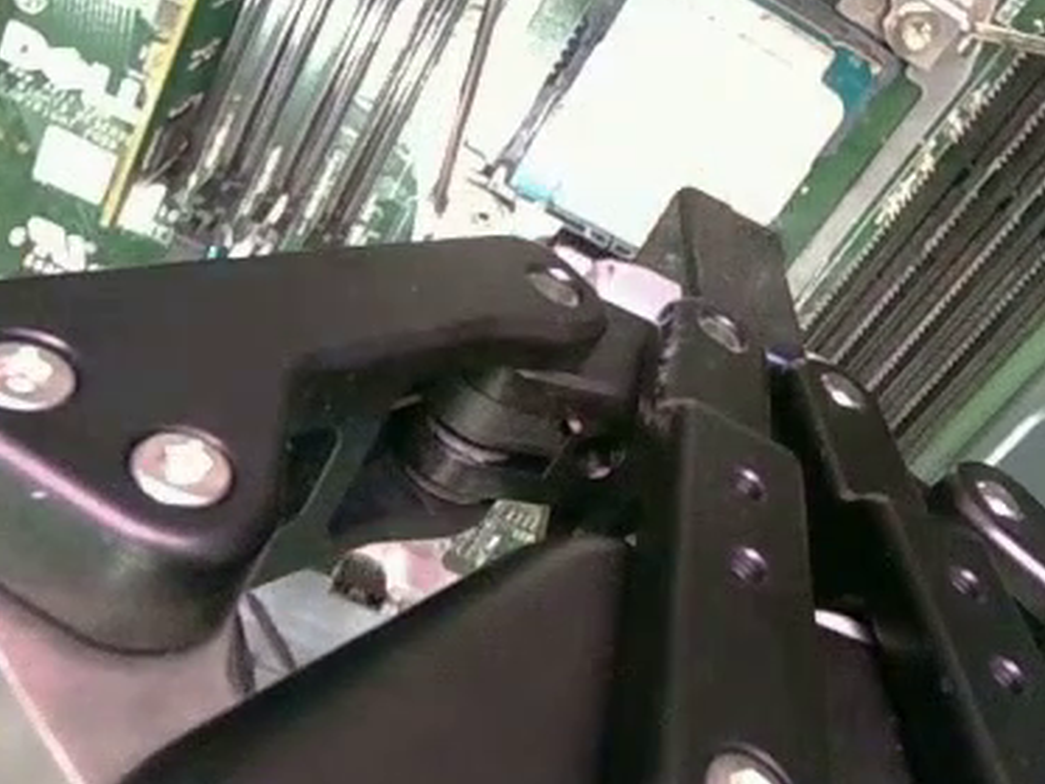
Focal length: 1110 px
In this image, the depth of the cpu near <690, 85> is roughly 7 in.
